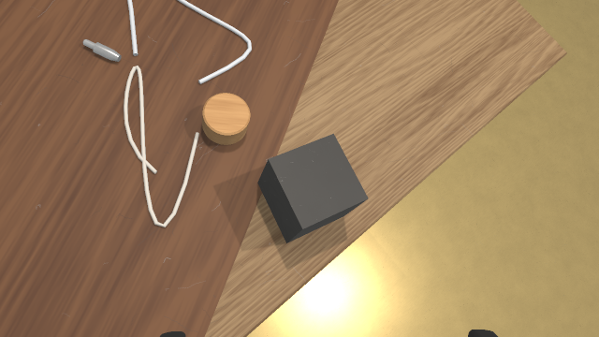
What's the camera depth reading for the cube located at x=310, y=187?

315 mm.

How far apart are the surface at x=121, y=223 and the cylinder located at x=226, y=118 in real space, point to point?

115 mm.

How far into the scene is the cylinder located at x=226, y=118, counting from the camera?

355 mm.

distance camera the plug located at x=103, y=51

366 mm.

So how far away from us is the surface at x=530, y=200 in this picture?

1438 mm.

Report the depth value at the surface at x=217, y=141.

366 mm.

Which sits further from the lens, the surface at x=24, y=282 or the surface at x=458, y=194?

The surface at x=458, y=194.

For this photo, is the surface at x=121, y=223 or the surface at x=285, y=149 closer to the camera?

The surface at x=121, y=223.

